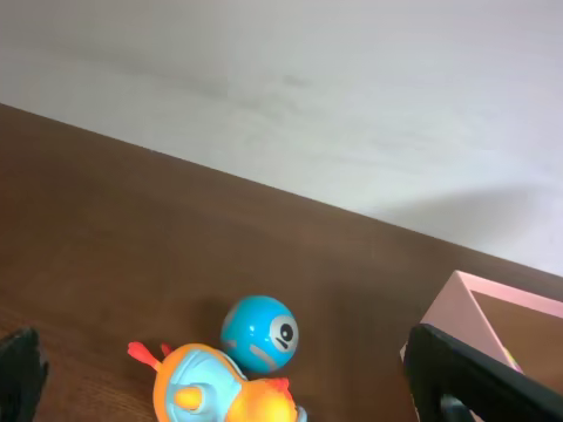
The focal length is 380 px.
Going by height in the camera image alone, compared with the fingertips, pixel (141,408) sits lower.
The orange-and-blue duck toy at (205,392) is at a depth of 22.0 cm.
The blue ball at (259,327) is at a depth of 27.2 cm.
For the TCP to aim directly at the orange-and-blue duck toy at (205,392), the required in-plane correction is 1.3 cm left and 11.9 cm down.
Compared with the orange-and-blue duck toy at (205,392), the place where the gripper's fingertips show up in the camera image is higher.
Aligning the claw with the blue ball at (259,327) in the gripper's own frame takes 2.2 cm right and 12.1 cm down.
